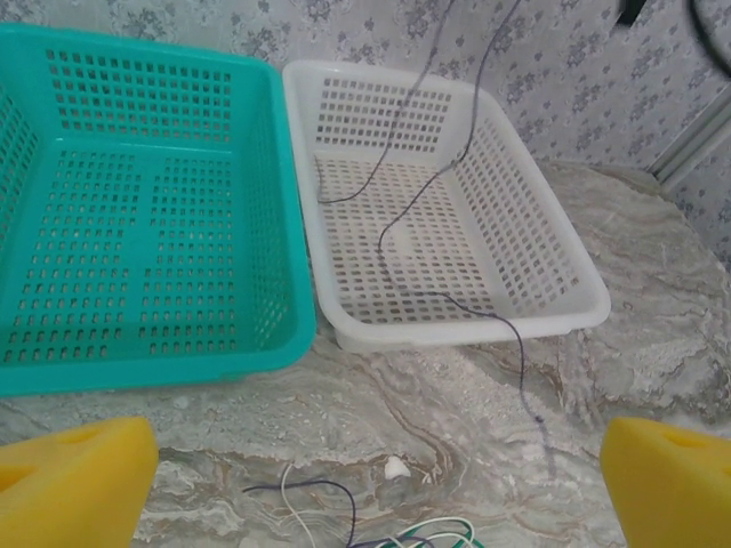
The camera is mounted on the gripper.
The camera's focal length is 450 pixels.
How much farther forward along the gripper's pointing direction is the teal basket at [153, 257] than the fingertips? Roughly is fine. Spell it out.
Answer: twelve inches
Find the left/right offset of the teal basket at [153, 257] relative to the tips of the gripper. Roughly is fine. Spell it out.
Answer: left by eight inches
